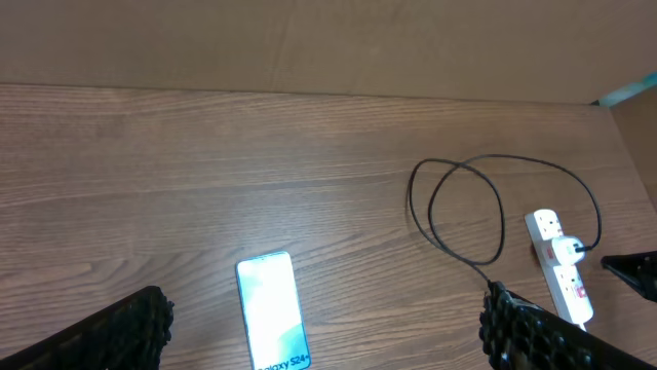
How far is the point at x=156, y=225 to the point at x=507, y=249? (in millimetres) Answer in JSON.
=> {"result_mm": 596}
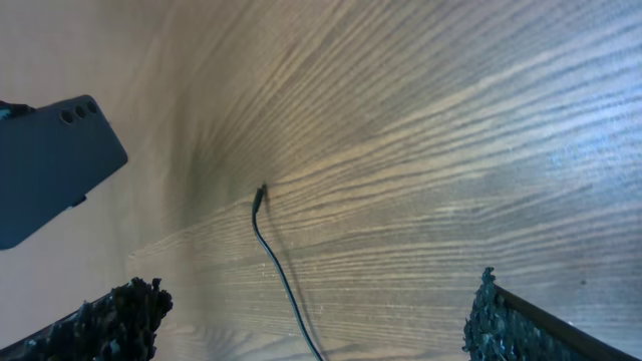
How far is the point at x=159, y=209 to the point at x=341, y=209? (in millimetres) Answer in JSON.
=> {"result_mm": 489}
